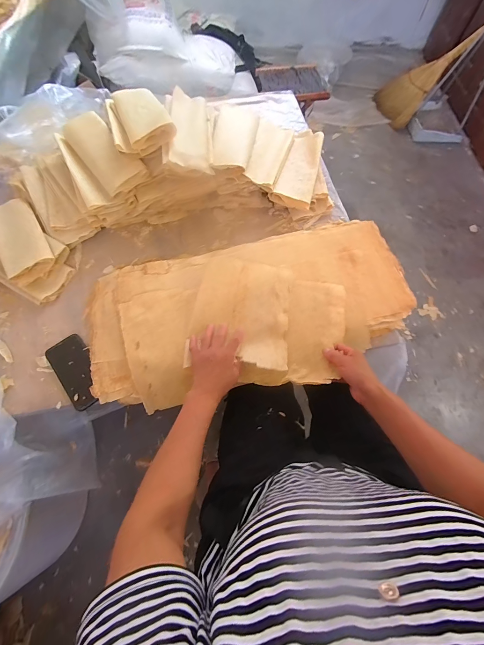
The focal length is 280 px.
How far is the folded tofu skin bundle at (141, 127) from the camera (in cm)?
70.8
